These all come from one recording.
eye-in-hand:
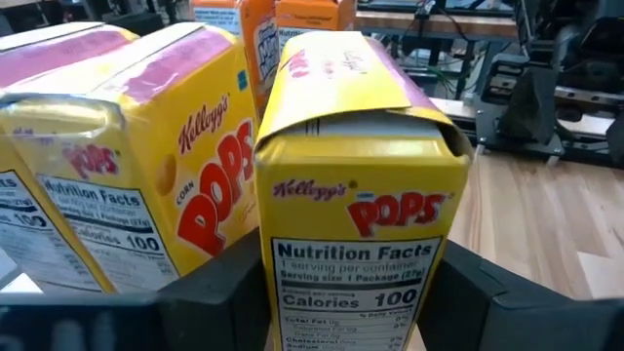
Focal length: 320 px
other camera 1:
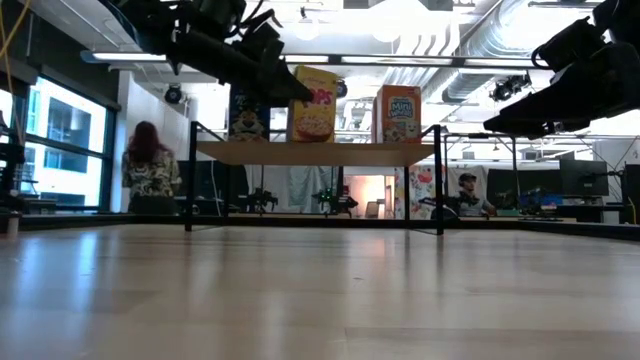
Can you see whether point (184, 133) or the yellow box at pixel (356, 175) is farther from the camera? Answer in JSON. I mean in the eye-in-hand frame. {"answer": "point (184, 133)"}
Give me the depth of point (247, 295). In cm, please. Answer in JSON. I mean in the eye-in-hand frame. {"answer_cm": 6.6}
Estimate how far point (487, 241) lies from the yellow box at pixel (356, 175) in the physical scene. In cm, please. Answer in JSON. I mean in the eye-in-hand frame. {"answer_cm": 38.7}
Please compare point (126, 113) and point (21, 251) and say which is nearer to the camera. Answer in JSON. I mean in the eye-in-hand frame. {"answer": "point (126, 113)"}
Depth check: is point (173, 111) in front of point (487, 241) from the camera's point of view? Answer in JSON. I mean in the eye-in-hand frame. {"answer": true}
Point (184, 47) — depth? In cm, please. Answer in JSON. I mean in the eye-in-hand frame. {"answer_cm": 10.5}
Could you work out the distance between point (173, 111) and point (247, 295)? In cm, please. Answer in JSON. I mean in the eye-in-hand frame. {"answer_cm": 5.7}
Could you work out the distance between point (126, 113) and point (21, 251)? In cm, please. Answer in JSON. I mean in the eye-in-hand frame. {"answer_cm": 9.0}
